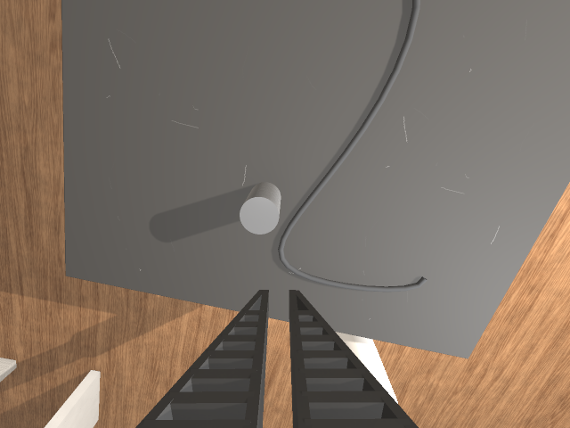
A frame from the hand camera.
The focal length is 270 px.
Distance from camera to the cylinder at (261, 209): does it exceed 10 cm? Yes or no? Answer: Yes
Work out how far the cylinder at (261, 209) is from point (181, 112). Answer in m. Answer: 0.141 m
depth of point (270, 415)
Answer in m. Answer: 1.264 m
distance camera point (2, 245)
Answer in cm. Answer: 100.6 cm
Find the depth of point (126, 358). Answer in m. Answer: 1.167 m
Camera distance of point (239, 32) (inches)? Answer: 10.2 in
